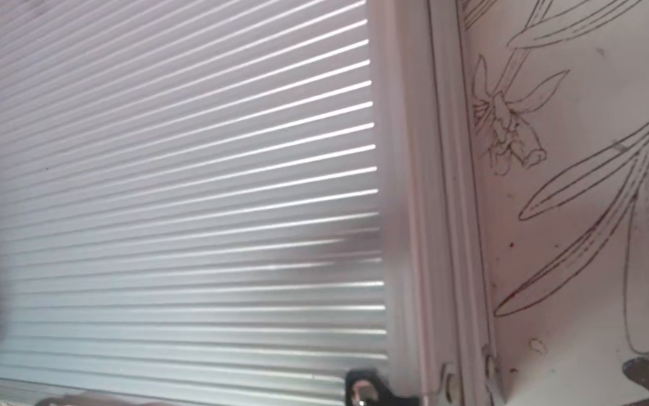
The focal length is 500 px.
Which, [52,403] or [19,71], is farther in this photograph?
[19,71]

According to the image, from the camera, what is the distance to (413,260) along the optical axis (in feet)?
0.396

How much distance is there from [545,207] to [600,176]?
17mm

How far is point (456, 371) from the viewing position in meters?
0.128

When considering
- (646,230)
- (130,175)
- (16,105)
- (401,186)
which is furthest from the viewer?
(16,105)

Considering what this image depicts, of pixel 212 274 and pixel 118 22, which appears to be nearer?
pixel 212 274

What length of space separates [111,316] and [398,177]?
10.8cm

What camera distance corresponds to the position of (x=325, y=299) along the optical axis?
0.424ft

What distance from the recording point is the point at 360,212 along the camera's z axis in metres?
0.128

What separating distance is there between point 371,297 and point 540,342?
0.213 feet

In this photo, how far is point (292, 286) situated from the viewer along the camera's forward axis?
135 millimetres

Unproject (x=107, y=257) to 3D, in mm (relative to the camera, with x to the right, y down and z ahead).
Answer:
(-76, 17, 172)

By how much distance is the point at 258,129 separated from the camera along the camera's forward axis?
0.147 meters

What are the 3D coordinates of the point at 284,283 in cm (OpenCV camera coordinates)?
(-1.1, 2.0, 13.6)

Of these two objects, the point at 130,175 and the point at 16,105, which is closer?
the point at 130,175

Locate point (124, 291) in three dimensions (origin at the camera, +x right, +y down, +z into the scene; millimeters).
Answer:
(-68, 27, 166)

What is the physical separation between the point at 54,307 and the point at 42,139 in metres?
0.065

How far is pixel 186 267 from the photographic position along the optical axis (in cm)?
15.3

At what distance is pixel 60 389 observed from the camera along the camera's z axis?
174 mm

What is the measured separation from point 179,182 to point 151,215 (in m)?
0.015

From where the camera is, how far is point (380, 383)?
0.394ft

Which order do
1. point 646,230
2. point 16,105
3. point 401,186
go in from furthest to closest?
point 16,105
point 646,230
point 401,186

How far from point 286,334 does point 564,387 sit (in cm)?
8.4
